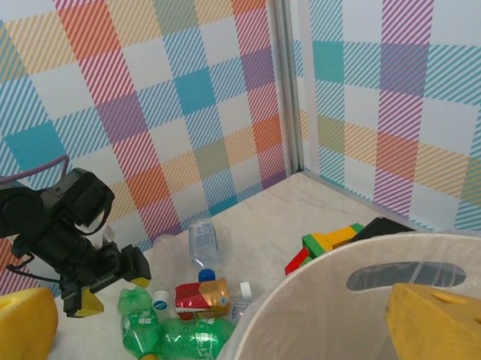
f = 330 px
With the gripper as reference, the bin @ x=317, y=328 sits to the right.
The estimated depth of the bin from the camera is 28cm.
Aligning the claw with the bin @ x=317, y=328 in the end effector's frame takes 8cm to the right and 16cm down.
